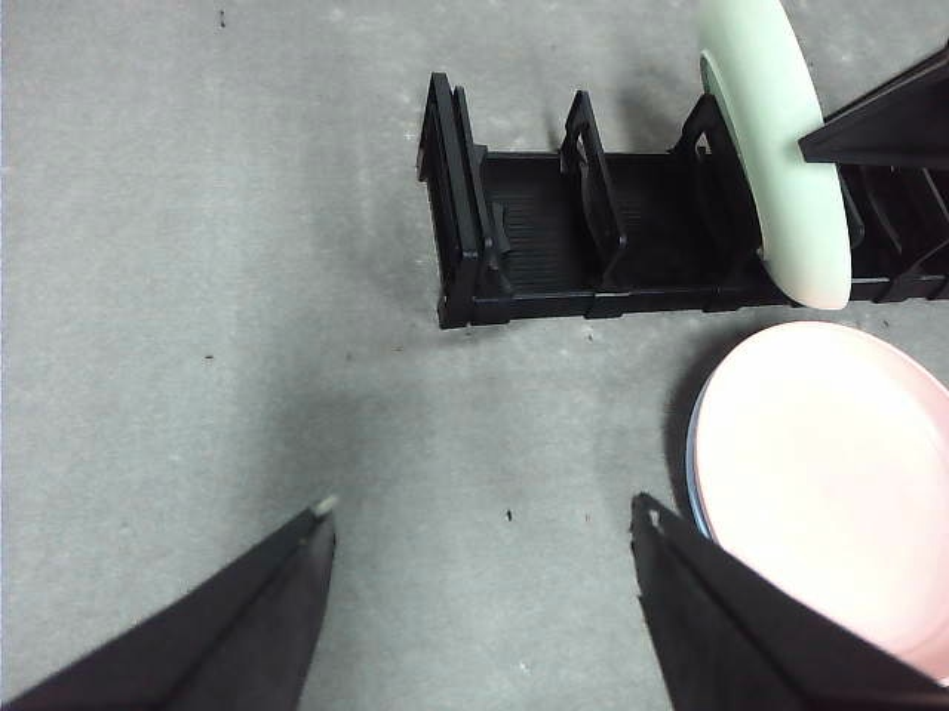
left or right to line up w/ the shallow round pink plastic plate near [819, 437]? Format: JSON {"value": "right"}
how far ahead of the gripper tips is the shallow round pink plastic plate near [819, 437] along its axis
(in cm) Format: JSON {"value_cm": 25.6}
